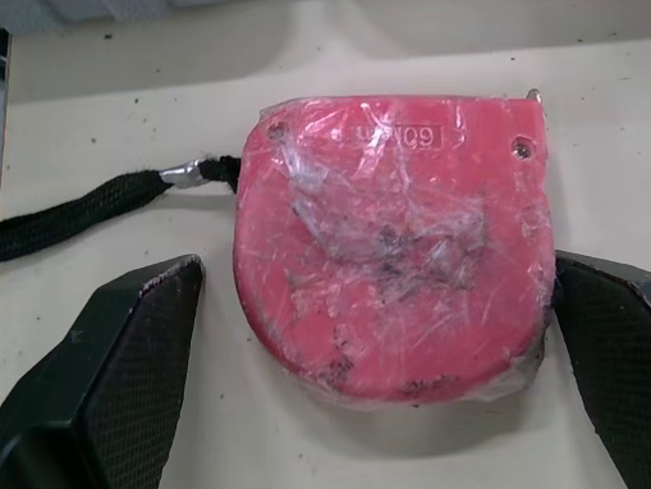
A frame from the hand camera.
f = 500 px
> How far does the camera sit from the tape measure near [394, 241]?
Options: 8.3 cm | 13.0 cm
8.3 cm
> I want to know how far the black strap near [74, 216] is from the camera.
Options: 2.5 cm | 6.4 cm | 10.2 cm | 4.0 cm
10.2 cm
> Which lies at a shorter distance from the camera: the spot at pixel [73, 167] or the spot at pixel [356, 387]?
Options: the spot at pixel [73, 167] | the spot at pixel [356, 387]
the spot at pixel [356, 387]
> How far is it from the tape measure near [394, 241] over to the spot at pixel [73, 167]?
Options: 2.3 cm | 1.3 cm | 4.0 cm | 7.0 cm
7.0 cm
